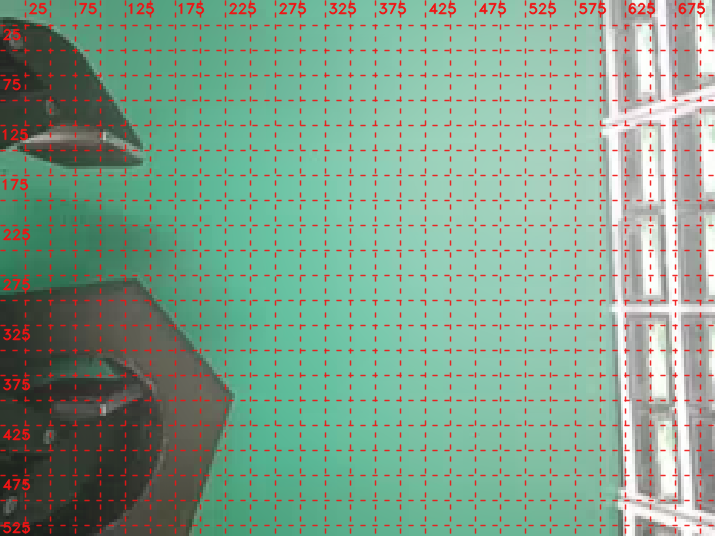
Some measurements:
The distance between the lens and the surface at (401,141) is 11.3 inches.
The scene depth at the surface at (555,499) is 14.1 inches.
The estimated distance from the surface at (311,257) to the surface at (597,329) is 11.5 inches.
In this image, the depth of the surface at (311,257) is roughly 9.5 inches.
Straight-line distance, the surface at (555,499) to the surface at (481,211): 8.7 inches.
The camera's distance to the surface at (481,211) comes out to 13.0 inches.
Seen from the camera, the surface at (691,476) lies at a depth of 14.9 inches.
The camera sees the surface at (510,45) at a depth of 14.5 inches.
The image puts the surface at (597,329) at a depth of 16.3 inches.
